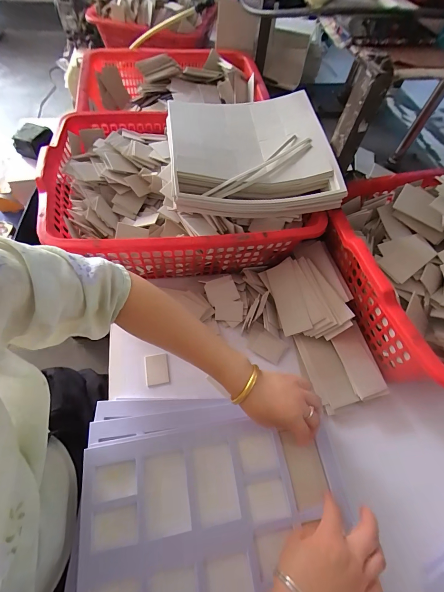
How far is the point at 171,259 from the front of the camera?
50.9cm

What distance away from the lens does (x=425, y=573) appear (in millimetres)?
386

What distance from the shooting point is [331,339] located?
19.98 inches

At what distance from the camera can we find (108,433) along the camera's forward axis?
41.7 centimetres

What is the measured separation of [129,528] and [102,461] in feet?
0.28

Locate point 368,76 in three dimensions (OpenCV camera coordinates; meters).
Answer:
(0.199, -0.299, 0.387)

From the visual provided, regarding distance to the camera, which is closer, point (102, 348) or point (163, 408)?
point (163, 408)

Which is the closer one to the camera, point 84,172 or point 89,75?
point 84,172

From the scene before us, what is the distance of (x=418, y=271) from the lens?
1.676 feet

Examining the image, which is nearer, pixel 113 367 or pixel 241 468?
pixel 241 468

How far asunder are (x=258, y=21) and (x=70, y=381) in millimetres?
872

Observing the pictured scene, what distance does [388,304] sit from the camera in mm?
406

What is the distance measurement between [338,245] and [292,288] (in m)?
0.12

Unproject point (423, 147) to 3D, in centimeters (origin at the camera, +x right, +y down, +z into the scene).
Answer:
(53.7, -39.5, 75.6)

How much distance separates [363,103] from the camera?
41.1 cm

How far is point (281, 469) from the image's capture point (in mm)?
401

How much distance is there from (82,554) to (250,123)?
70.7 centimetres

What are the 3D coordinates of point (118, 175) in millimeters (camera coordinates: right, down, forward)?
(-197, -229, 540)

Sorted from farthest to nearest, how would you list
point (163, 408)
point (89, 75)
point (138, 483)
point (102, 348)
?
point (102, 348) > point (89, 75) > point (163, 408) > point (138, 483)

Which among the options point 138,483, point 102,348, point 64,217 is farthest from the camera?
point 102,348

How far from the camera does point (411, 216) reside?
0.54 meters

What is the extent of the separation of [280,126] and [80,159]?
0.39 m

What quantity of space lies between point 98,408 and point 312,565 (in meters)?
0.34
